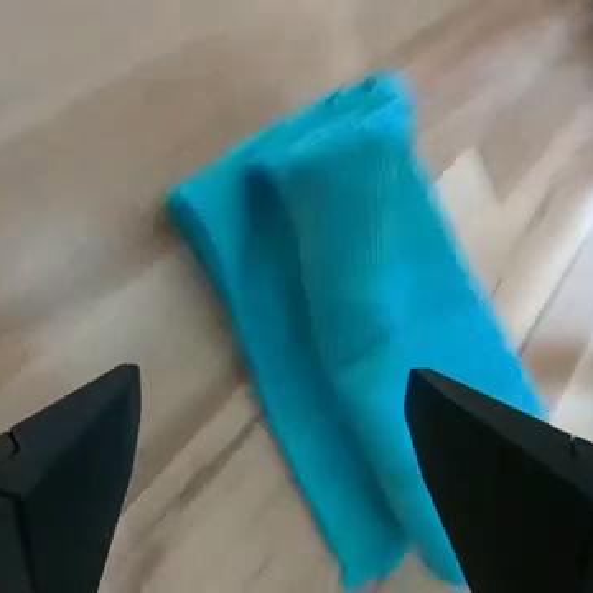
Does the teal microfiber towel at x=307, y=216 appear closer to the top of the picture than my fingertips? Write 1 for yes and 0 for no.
1.
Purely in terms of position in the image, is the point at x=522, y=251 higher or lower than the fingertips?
The point at x=522, y=251 is higher in the image.
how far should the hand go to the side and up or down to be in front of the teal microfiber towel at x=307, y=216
The gripper is lined up with the teal microfiber towel once it moves 1.0 centimeters right and 2.6 centimeters up.
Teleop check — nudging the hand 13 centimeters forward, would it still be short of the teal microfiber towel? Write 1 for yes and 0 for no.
0
